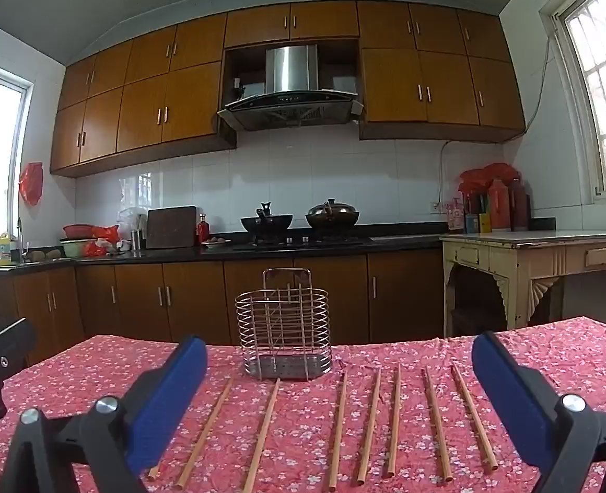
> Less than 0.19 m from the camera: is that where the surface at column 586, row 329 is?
No
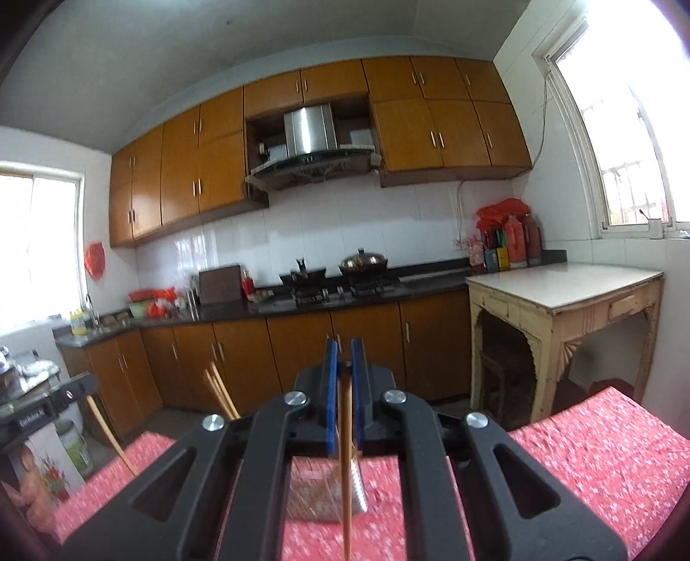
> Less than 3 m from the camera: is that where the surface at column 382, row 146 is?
Yes
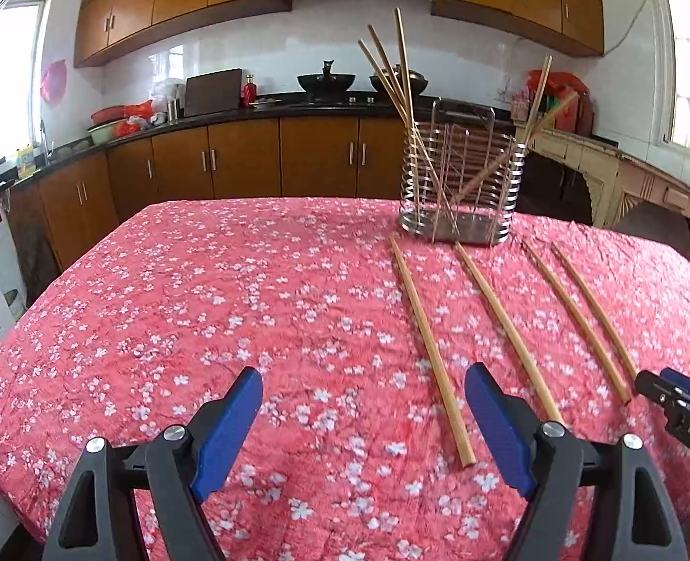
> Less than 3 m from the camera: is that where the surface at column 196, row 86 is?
Yes
